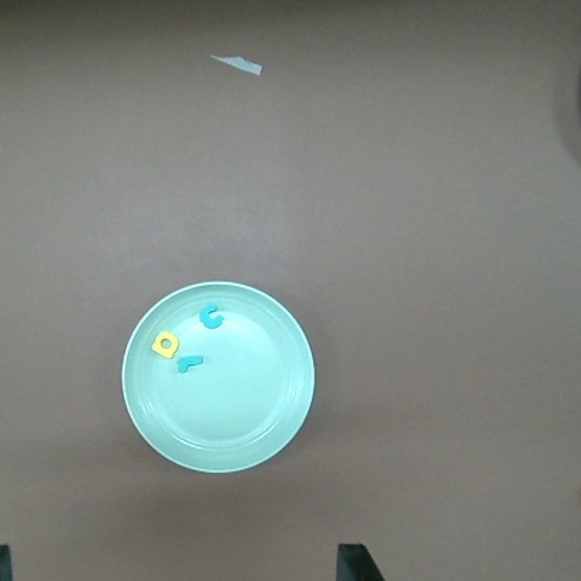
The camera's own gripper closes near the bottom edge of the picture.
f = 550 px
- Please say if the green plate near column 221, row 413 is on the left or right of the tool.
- Right
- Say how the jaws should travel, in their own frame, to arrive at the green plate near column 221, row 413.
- Right 2.1 cm, down 4.4 cm, forward 42.0 cm
